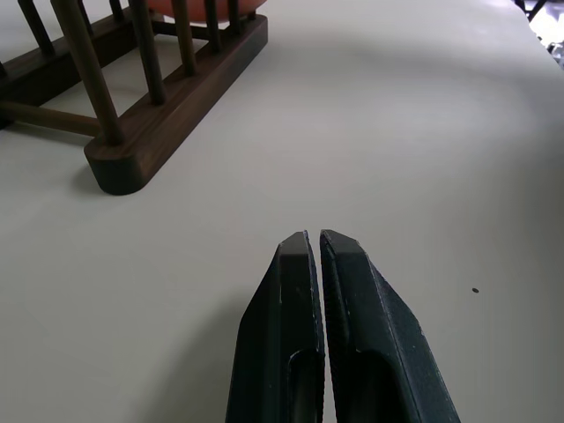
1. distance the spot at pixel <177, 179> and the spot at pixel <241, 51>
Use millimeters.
about 129 millimetres
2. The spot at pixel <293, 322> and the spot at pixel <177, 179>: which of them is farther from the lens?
the spot at pixel <177, 179>
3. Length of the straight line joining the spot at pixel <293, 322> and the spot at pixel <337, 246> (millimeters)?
about 26 millimetres
